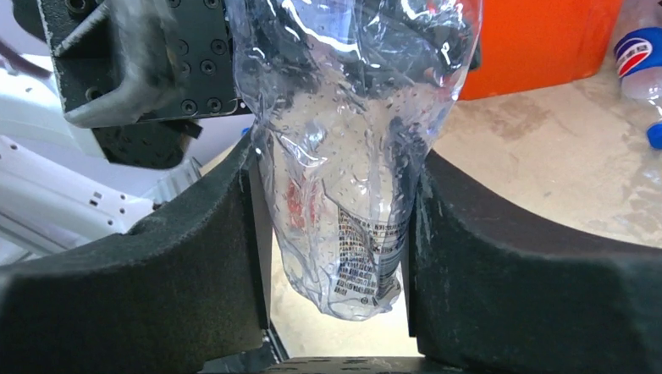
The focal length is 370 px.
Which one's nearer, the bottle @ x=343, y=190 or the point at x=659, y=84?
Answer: The bottle @ x=343, y=190 is closest.
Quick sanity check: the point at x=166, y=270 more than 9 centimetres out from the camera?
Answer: no
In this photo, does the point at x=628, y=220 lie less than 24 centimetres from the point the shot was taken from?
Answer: no
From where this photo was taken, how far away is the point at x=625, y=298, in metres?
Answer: 0.034 metres.
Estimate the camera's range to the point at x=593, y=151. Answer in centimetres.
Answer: Its depth is about 47.5 centimetres.
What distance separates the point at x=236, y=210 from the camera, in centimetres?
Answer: Estimated at 9.1 centimetres.
